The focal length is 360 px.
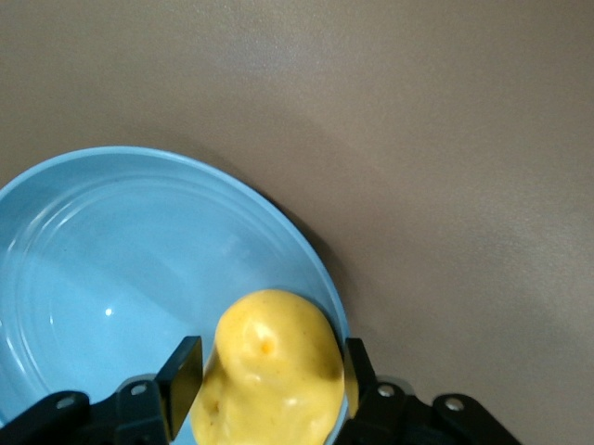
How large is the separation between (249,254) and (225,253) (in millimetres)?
12

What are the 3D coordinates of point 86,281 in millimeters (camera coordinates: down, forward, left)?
(30, 185, 110)

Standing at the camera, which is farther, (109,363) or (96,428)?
(109,363)

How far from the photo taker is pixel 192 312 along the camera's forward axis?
0.592ft

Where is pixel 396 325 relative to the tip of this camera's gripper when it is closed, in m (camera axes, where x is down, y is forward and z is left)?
(-0.009, 0.014, -0.059)

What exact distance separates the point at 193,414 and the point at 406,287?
0.367ft

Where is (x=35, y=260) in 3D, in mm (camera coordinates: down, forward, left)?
(18, 182, 135)

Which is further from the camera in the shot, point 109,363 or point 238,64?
point 109,363

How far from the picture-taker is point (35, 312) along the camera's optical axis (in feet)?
0.618

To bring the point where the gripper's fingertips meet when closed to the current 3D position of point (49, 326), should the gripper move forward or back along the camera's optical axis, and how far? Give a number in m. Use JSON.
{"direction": "forward", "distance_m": 0.026}

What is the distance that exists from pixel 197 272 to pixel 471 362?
143 mm

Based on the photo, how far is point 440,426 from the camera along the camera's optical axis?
100mm

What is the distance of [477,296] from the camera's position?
171 mm

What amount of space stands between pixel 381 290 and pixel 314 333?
0.149 feet

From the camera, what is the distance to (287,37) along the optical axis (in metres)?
0.159

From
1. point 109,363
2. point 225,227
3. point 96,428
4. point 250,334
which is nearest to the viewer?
point 96,428

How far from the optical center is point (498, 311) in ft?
0.563

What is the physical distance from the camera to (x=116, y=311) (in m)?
0.187

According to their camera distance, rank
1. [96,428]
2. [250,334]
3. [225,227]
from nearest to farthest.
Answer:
1. [96,428]
2. [250,334]
3. [225,227]

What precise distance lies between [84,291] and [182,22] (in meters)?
0.142

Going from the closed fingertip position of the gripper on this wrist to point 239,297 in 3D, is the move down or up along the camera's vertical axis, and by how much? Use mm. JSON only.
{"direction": "up", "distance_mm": 24}

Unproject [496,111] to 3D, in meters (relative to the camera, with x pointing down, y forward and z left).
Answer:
(-0.049, 0.155, -0.086)

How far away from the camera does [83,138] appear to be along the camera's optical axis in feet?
0.589

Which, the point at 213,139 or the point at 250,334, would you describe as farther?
the point at 213,139

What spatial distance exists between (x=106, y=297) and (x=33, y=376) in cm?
6.3

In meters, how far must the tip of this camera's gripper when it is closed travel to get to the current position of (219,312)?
0.035

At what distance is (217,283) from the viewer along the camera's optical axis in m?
0.175
